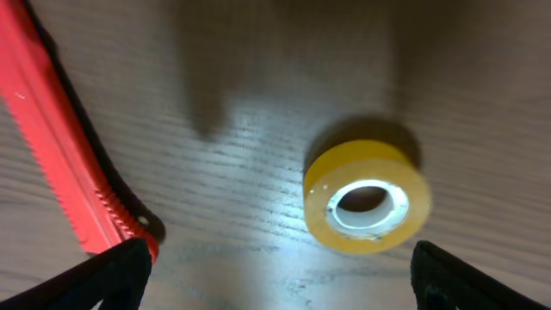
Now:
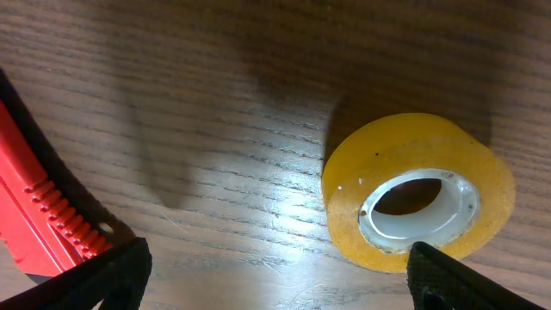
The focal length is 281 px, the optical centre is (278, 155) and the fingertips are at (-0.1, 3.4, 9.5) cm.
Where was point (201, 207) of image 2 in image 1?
[215, 206]
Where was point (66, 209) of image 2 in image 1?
[119, 205]
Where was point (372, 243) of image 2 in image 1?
[336, 231]
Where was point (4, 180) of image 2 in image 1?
[81, 183]
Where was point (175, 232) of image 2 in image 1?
[194, 223]
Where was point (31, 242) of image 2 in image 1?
[93, 229]
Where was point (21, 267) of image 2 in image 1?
[84, 247]
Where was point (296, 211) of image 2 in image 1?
[285, 209]
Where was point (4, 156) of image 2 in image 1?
[82, 166]
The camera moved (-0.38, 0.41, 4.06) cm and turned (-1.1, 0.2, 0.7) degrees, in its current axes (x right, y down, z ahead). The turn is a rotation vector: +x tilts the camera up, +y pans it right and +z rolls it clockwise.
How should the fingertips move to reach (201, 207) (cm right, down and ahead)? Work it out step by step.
In image 1: (215, 206)
Lens distortion: small
Corrected for the turn = (215, 206) rotated by (1.1, -0.2, -0.7) degrees = (215, 201)
Shift in x = 215 - 201 = 14 px
Pixels from centre = 215 - 278 = -63 px
Depth = (focal length * move right - pixels from centre * move ahead) / shift = (281 * (-0.38) - (-63) * 4.06) / 14 = (-106.78 - (-255.78)) / 14 = 149 / 14 = 10.6 cm
Right of the camera = (x - centre x) * depth / focal length = (201 - 278) * 10.6 / 281 = -2.9 cm
Down from the camera = (y - centre y) * depth / focal length = (207 - 155) * 10.6 / 281 = 2.0 cm
From the fingertips = (right, down, depth) - fingertips = (-2.9, 2.0, 10.6) - (-0.1, 3.4, 9.5) = (-2.8, -1.4, 1.1) cm
If I closed now, would that point be between the fingertips? no
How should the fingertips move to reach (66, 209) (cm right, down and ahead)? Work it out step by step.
In image 1: (119, 205)
Lens distortion: small
Corrected for the turn = (119, 205) rotated by (1.1, -0.2, -0.7) degrees = (119, 201)
Shift in x = 119 - 66 = 53 px
Pixels from centre = 119 - 278 = -159 px
Depth = (focal length * move right - pixels from centre * move ahead) / shift = (281 * (-0.38) - (-159) * 4.06) / 53 = (-106.78 - (-645.54)) / 53 = 538.76 / 53 = 10.2 cm
Right of the camera = (x - centre x) * depth / focal length = (66 - 278) * 10.2 / 281 = -7.7 cm
Down from the camera = (y - centre y) * depth / focal length = (209 - 155) * 10.2 / 281 = 2.0 cm
From the fingertips = (right, down, depth) - fingertips = (-7.7, 2.0, 10.2) - (-0.1, 3.4, 9.5) = (-7.6, -1.4, 0.7) cm
If I closed now, would that point be between the fingertips? no
